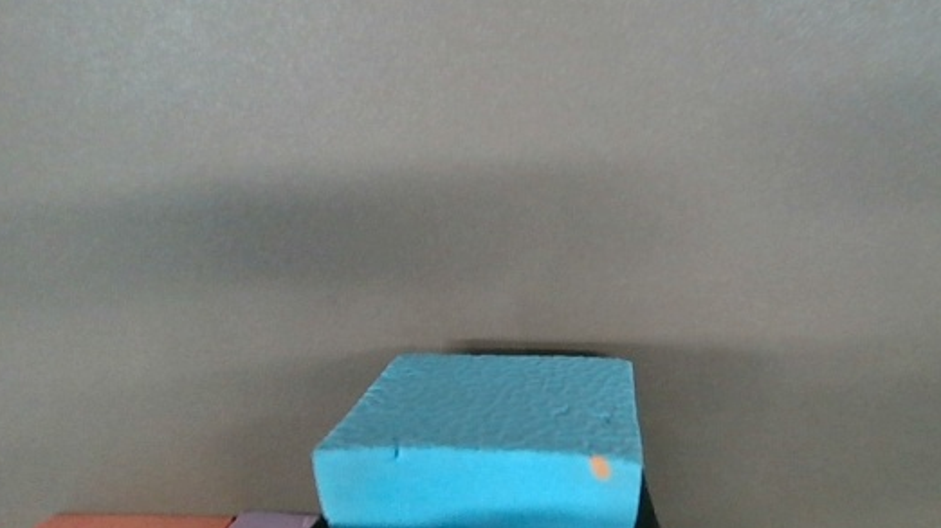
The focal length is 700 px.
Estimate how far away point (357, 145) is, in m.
0.180
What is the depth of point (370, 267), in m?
0.187
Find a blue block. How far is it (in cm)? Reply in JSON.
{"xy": [480, 476], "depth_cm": 11.4}
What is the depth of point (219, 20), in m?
0.176
